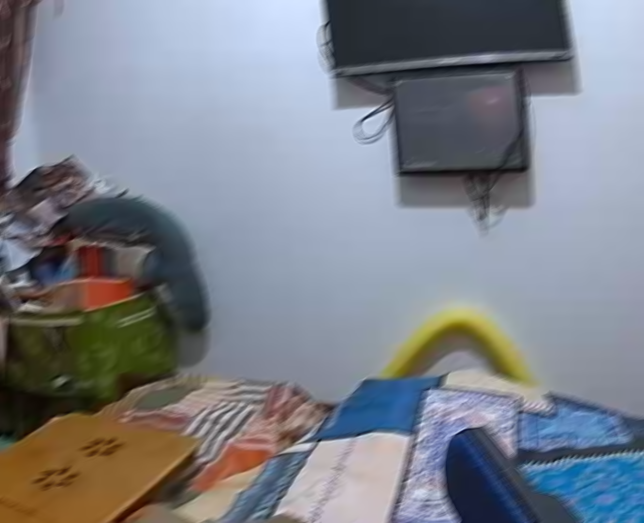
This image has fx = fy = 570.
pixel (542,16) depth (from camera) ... 4.8 ft
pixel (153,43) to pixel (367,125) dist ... 2.9 ft
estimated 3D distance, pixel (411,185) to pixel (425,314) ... 1.3 ft
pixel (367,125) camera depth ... 5.7 ft
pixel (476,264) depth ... 5.6 ft
